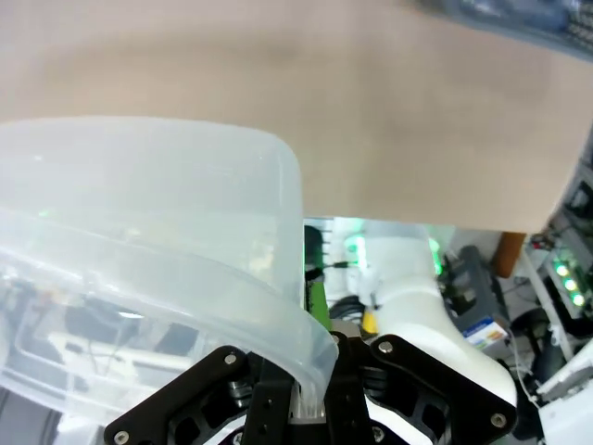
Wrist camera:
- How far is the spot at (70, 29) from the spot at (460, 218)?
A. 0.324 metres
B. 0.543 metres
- B
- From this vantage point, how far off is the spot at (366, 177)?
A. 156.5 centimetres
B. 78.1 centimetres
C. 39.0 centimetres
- C
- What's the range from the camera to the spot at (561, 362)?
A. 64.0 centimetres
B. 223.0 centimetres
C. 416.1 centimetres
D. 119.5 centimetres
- D
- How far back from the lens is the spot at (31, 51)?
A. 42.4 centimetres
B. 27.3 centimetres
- B
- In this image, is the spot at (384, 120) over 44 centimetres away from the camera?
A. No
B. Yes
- A
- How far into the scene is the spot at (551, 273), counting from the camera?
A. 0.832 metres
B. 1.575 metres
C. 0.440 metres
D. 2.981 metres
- B
